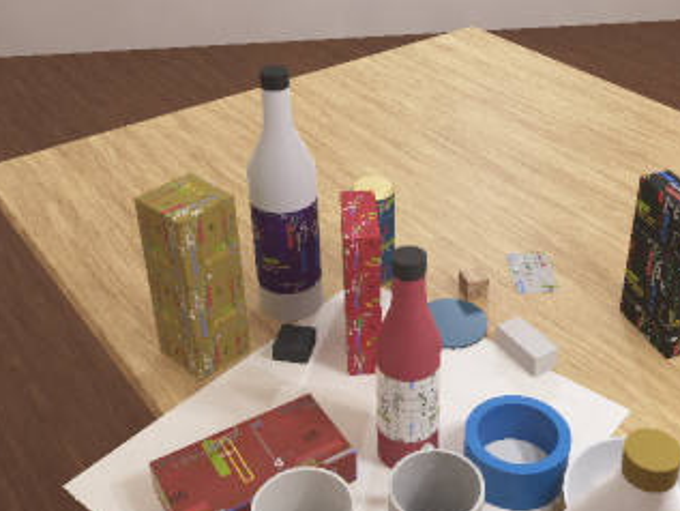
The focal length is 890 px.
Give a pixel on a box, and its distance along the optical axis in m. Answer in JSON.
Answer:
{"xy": [670, 263], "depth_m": 0.932}

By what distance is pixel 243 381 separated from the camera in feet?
3.227

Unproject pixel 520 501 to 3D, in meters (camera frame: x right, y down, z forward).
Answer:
(0.164, 0.221, 0.818)

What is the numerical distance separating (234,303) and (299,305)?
10.0 cm

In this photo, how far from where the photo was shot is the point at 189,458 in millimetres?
846

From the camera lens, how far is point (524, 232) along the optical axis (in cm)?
120.1

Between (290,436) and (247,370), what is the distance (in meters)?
0.153

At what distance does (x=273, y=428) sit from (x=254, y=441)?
0.075ft

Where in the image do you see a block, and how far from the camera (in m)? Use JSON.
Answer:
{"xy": [294, 344], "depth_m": 0.997}

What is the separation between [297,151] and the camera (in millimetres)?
959

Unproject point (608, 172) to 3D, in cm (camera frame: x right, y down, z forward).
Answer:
(40.7, -12.4, 132.7)

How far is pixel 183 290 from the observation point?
3.039 ft

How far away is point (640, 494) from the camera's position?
46.9 centimetres

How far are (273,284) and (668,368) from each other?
450mm

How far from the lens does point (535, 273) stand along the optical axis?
1122 millimetres

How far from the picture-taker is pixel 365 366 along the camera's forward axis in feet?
3.199
